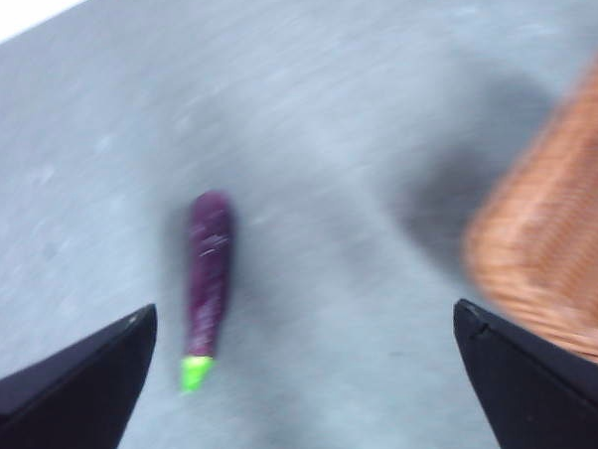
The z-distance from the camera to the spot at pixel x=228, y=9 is 53 cm.
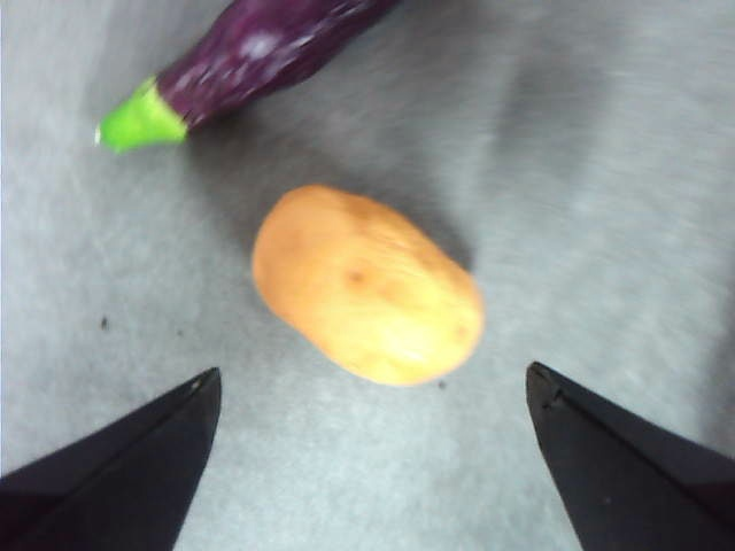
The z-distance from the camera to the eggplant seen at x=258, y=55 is 17 cm.
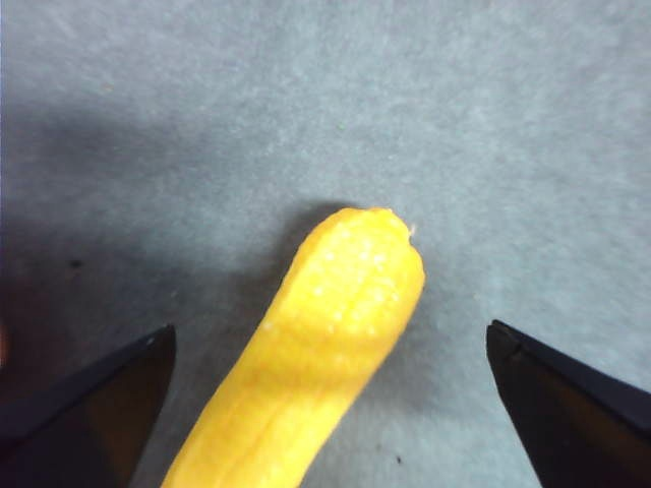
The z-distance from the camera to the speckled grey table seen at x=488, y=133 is 18 cm.
